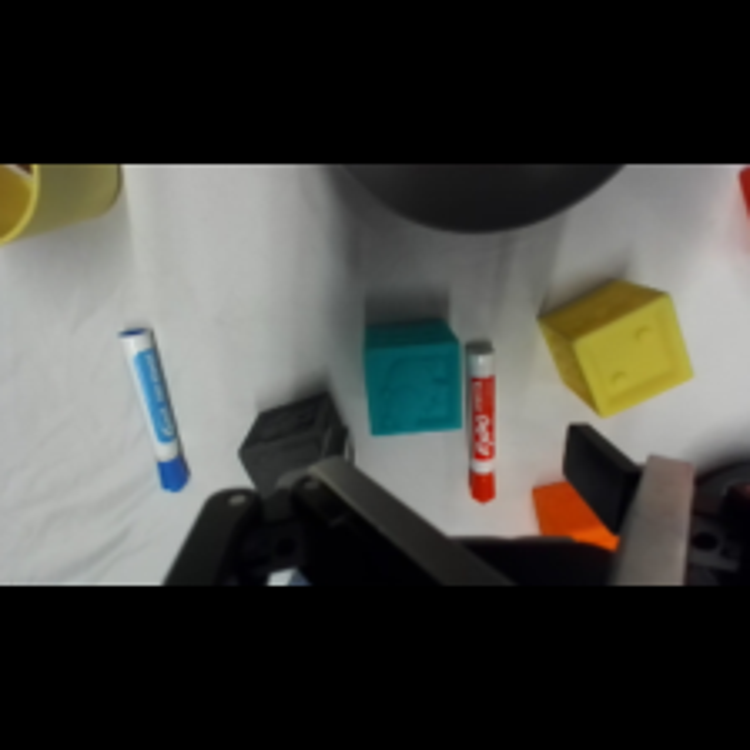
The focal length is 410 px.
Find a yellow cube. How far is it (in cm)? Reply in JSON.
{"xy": [617, 346], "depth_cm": 23.3}
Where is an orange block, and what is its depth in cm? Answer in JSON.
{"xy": [570, 510], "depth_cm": 30.3}
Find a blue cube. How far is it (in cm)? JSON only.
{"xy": [413, 376], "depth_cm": 23.8}
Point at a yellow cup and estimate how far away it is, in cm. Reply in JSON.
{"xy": [58, 192], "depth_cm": 18.6}
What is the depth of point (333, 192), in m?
0.246
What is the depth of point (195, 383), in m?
0.291
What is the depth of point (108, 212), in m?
0.248
